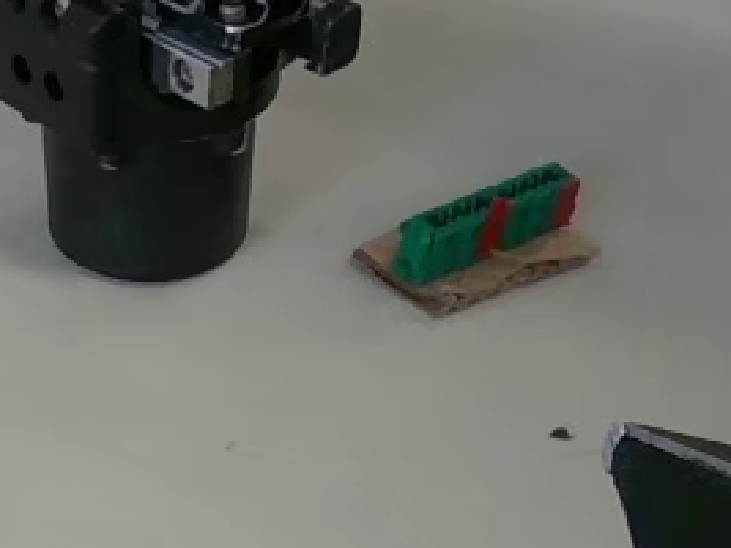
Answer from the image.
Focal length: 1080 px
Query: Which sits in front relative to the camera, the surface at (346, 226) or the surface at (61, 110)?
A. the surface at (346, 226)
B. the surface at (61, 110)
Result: B
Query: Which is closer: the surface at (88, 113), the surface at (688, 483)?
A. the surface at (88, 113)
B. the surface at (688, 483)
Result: B
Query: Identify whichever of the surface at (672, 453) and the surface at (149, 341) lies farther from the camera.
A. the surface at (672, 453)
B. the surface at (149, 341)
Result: B
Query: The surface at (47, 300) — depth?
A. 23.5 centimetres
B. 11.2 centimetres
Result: A
